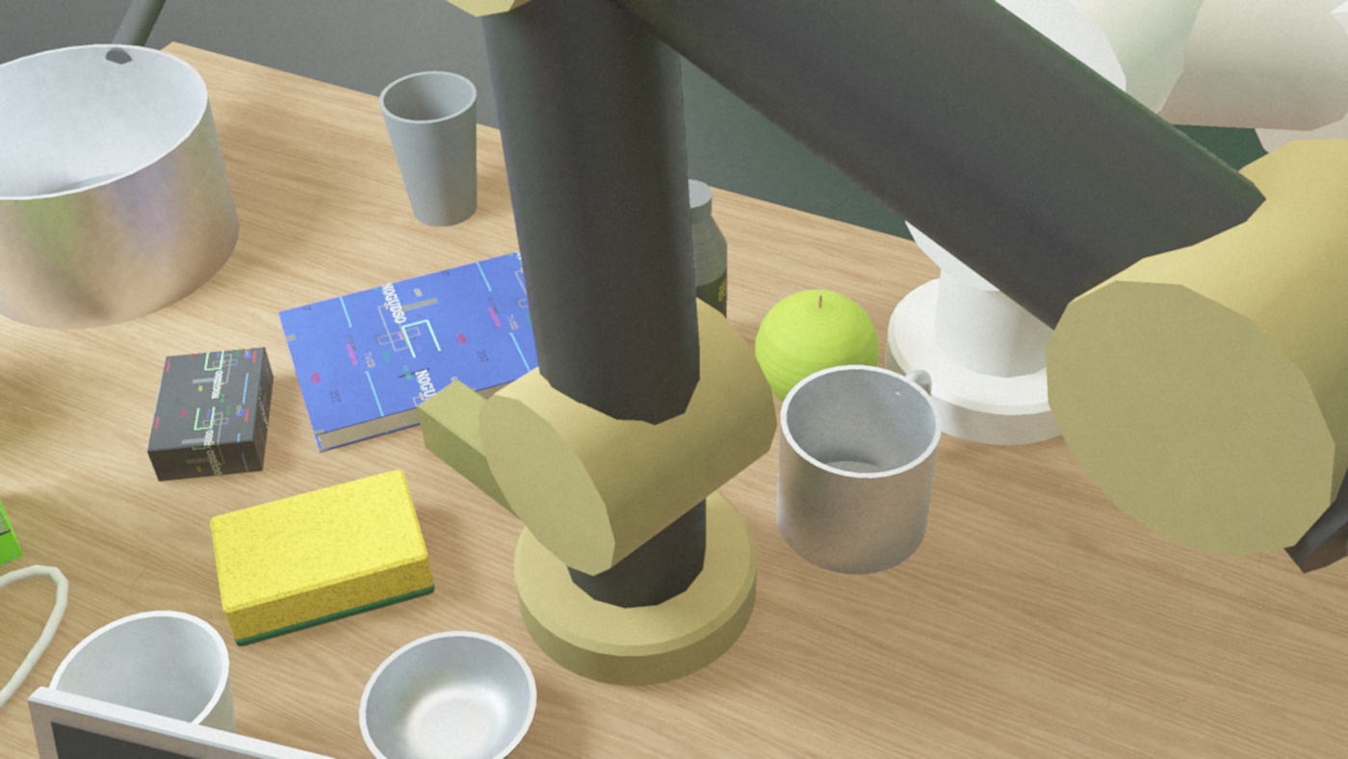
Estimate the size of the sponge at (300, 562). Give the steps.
Actual size: about 11.4 cm
Edges: (219, 584), (419, 531)
Apparent size = sqrt((419 - 219)^2 + (584 - 531)^2) = 207 px
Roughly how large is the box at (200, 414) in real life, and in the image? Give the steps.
Actual size: about 7.2 cm
Edges: (153, 419), (270, 408)
Apparent size = sqrt((270 - 153)^2 + (419 - 408)^2) = 118 px
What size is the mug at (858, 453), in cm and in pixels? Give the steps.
Actual size: about 12.2 cm
Edges: (852, 573), (864, 366)
Apparent size = sqrt((864 - 852)^2 + (573 - 366)^2) = 207 px
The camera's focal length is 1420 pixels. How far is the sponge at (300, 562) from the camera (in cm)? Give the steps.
Depth = focal length * actual size / apparent size = 1420 * 11.4 / 207 = 78.2 cm
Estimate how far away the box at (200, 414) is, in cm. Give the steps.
Depth = focal length * actual size / apparent size = 1420 * 7.2 / 118 = 86.6 cm
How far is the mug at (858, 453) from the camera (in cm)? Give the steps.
Depth = focal length * actual size / apparent size = 1420 * 12.2 / 207 = 83.7 cm
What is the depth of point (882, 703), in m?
0.77
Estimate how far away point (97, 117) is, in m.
1.11
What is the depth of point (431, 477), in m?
0.90
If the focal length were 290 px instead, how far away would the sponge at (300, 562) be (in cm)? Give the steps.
Depth = focal length * actual size / apparent size = 290 * 11.4 / 207 = 16.0 cm
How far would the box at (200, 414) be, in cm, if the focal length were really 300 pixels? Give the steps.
Depth = focal length * actual size / apparent size = 300 * 7.2 / 118 = 18.3 cm
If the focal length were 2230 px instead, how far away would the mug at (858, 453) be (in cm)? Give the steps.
Depth = focal length * actual size / apparent size = 2230 * 12.2 / 207 = 131.4 cm
